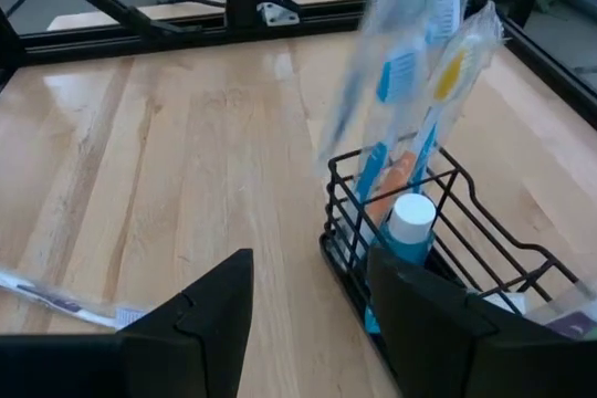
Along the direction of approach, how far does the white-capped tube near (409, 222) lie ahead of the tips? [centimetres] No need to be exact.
8 cm
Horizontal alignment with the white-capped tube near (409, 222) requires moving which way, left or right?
Right
